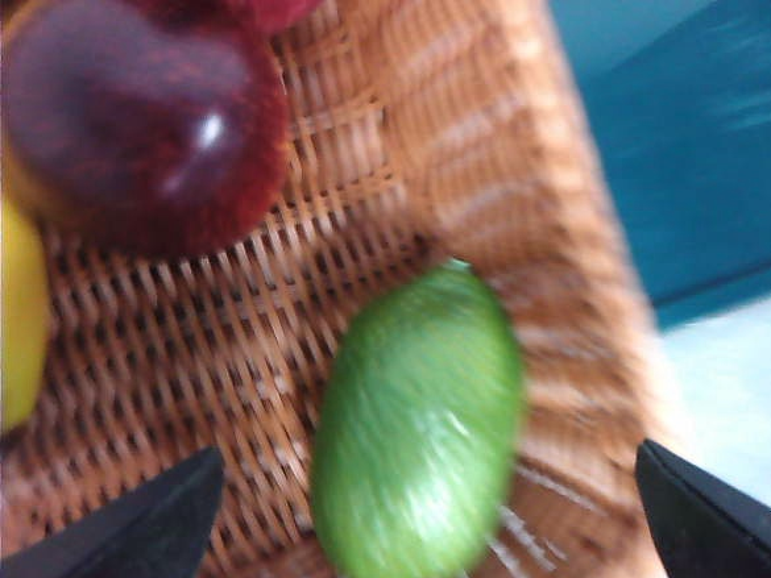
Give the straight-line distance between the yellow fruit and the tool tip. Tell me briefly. My estimate: 104 mm.
